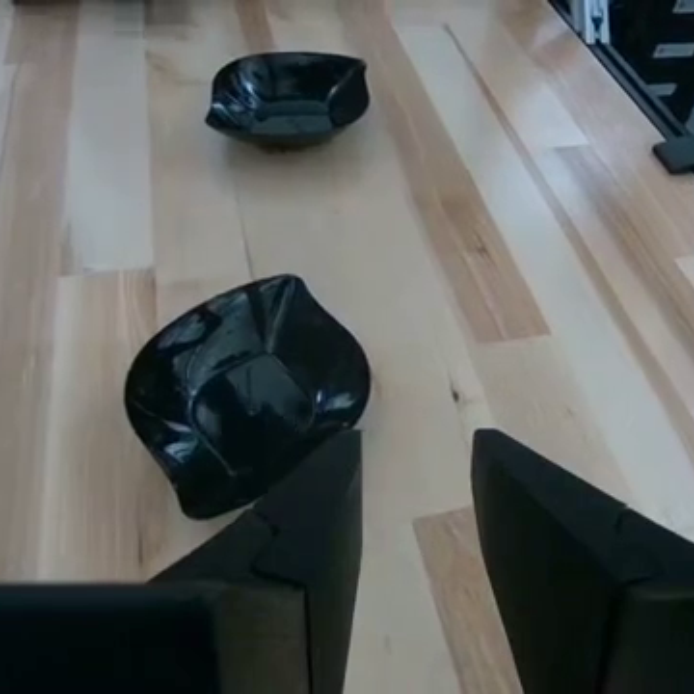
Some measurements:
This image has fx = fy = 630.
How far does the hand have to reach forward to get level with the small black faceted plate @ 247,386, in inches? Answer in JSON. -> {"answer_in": 4.8}
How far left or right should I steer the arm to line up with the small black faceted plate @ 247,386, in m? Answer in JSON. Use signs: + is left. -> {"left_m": 0.055}
